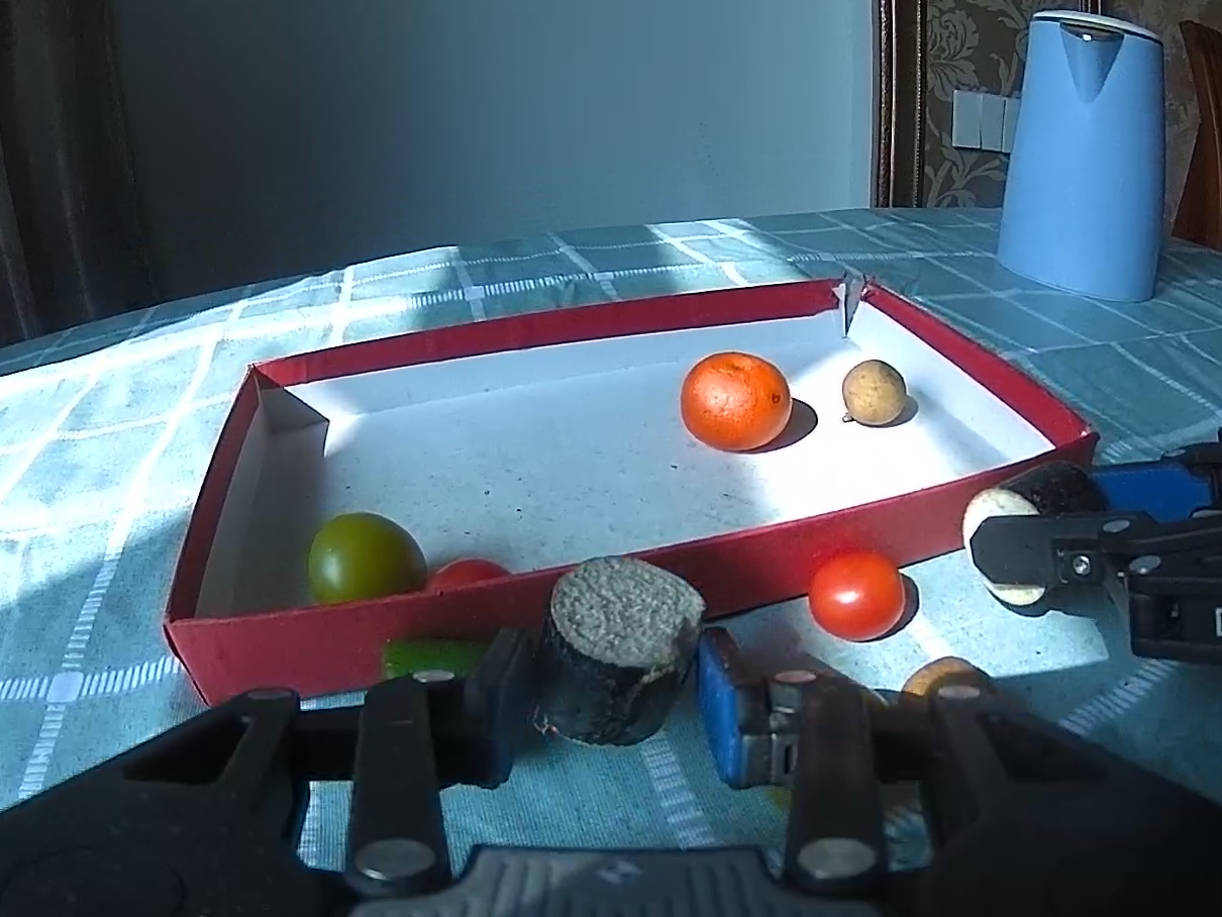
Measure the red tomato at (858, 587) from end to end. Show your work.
True size: about 2.6 cm
Opposite edges: (858, 551), (858, 640)
Size in pixels = 640 - 551 = 89 px
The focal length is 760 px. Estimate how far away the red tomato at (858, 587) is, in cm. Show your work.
Depth = focal length * true size / size in pixels = 760 * 2.6 / 89 = 22.2 cm
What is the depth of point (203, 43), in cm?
95.1
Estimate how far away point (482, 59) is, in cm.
101.8
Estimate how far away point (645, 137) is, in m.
1.091
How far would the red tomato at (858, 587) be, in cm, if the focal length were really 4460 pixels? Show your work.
Depth = focal length * true size / size in pixels = 4460 * 2.6 / 89 = 130.3 cm
